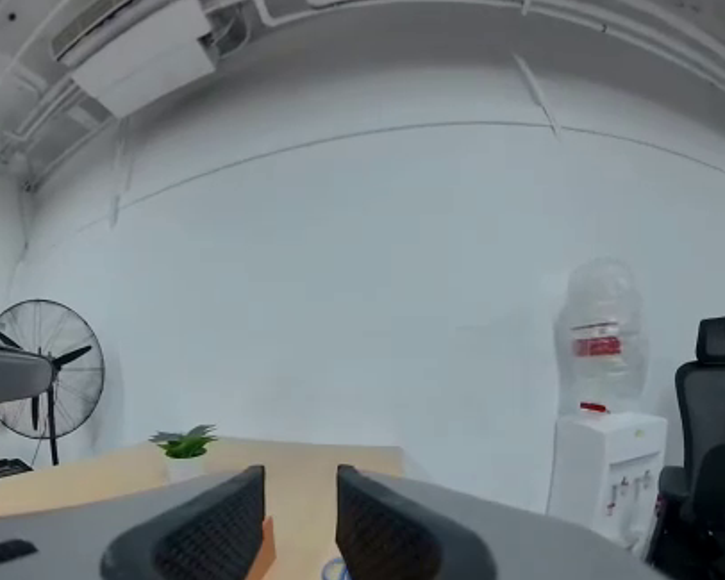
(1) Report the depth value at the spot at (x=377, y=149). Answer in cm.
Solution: 120.7 cm, roughly.
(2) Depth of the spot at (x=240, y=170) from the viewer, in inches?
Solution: Maybe 49.4 in.
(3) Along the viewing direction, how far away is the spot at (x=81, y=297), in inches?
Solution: 46.5 in, roughly.
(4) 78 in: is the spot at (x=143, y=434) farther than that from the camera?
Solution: no
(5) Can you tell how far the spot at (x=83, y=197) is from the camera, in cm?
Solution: It's 140.2 cm away.
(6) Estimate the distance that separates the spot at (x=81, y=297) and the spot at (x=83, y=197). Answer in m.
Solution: The distance is about 0.889 m.
